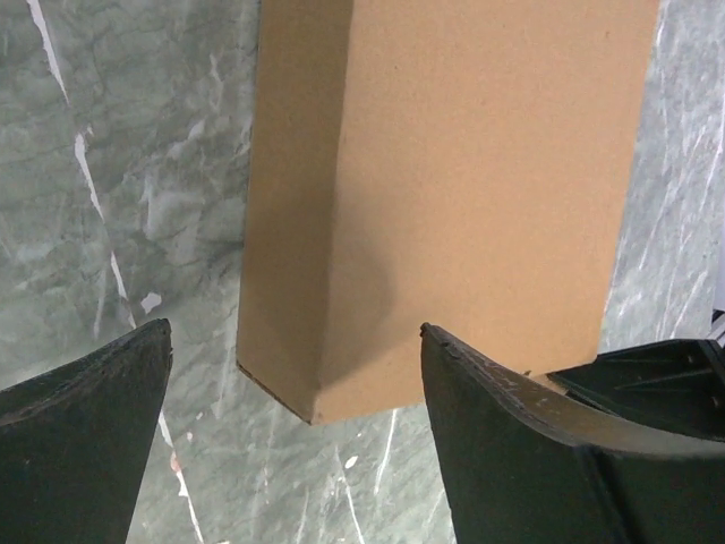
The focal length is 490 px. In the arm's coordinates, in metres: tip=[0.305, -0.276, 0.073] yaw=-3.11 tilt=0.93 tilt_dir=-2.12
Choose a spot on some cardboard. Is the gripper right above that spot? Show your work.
Cardboard: pixel (448, 108)
Where the gripper would land: (212, 299)
Gap right in the picture ≈ 0.057 m
Gap up in the picture ≈ 0.071 m
Picture right, in the arm's axes = (cos(yaw), sin(yaw)) = (cos(-3.11), sin(-3.11)) = (-1.000, -0.032)
Picture up, in the arm's axes = (-sin(yaw), cos(yaw)) = (0.032, -1.000)
Move = gap right × picture right + gap up × picture up = 0.057 × (-1.000, -0.032) + 0.071 × (0.032, -1.000) = (-0.055, -0.073) m
Goal = tip + move = (0.305, -0.276) + (-0.055, -0.073) = (0.250, -0.349) m
Length of the move = √((-0.055)² + (-0.073)²) = 0.091 m
Lined up (within 0.02 m)? 0.091 ≥ 0.02, so no
